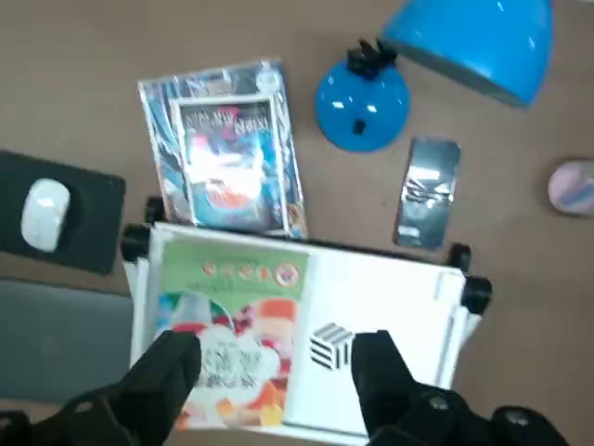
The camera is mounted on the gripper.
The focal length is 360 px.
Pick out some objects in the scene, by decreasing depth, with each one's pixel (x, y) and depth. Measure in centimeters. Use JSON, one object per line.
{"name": "gray laptop", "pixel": [58, 345], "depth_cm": 59.3}
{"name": "black mouse pad", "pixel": [88, 239], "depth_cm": 57.2}
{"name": "white computer mouse", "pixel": [46, 203], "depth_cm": 54.4}
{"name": "blue round lid", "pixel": [355, 112], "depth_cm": 53.0}
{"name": "plastic-wrapped blue booklet", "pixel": [221, 138], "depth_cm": 51.7}
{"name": "pink round object", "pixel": [571, 187], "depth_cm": 51.4}
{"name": "colorful food flyer", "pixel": [241, 303], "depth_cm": 43.5}

